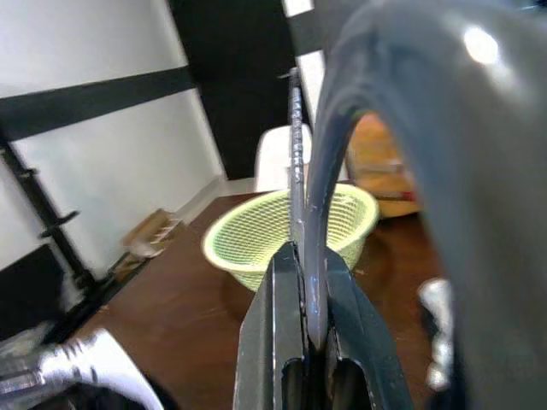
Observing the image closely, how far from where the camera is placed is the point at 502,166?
0.054 meters

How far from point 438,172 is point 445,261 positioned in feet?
0.057

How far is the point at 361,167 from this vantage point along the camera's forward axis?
25.22 inches

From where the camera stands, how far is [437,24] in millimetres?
56

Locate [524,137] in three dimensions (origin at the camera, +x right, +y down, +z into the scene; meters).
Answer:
(0.039, -0.010, 0.053)

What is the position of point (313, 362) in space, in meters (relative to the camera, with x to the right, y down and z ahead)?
(0.008, 0.033, 0.070)

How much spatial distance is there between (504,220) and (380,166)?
22.99 inches

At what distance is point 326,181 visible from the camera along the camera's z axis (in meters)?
0.064

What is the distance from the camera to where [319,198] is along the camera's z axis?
0.064 metres

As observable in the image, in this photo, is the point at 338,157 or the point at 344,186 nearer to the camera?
the point at 338,157

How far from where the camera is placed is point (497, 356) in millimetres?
61

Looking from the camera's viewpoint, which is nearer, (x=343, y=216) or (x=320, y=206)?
(x=320, y=206)

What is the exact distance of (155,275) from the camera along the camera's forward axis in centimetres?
74.7

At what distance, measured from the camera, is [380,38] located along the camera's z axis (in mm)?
59

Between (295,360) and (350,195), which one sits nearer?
(295,360)

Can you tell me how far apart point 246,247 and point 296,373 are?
61.7cm

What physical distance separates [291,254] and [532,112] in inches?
2.29
